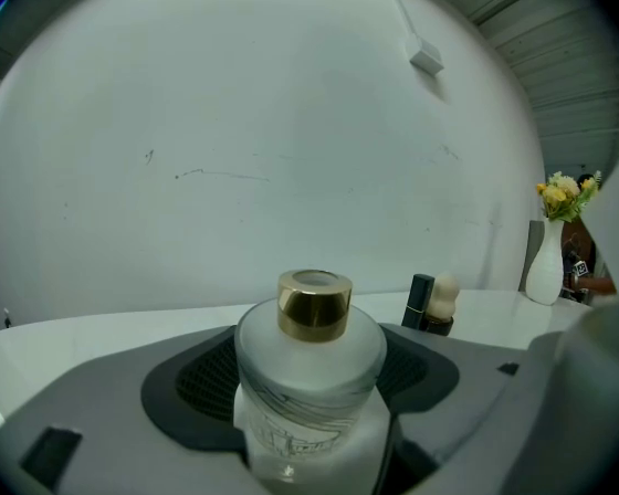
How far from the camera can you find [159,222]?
0.19m

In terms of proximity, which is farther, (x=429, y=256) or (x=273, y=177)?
(x=429, y=256)

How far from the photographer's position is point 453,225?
12.39 inches

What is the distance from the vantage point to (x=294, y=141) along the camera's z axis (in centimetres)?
21.8

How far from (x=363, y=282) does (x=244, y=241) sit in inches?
7.99

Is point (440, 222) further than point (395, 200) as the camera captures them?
Yes

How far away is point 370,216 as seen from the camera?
10.33 inches

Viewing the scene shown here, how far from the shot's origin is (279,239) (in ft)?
0.78

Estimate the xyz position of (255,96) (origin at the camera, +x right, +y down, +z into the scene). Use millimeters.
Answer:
(-80, -228, 192)

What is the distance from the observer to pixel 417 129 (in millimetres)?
258

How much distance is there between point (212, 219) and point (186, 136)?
134 mm

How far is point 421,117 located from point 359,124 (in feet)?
0.55

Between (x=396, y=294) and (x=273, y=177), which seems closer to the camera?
(x=273, y=177)

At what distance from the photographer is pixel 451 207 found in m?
0.30

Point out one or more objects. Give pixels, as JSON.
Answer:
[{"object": "white vase", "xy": [547, 273]}, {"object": "frosted white small container", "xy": [310, 399]}]

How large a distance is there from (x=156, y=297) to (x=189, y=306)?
61 millimetres

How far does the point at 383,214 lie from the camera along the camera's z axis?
0.877ft

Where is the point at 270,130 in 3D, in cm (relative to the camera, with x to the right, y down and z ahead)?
(-5.6, -16.9, 20.8)
